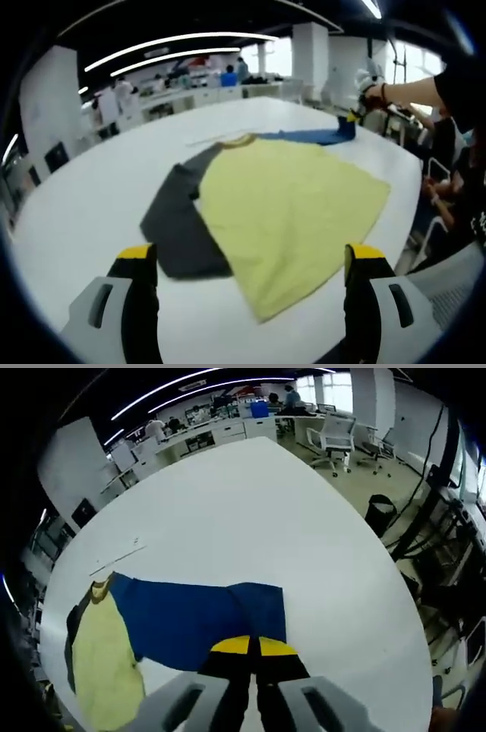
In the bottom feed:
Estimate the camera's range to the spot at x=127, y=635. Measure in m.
~0.19 m.
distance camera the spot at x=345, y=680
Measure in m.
~0.12 m.
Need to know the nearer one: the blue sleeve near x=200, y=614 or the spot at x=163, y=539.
The blue sleeve near x=200, y=614.
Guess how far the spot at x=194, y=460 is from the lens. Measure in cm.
~59 cm.
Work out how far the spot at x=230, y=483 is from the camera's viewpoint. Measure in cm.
~39 cm.
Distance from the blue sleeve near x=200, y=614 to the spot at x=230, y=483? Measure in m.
~0.34 m.
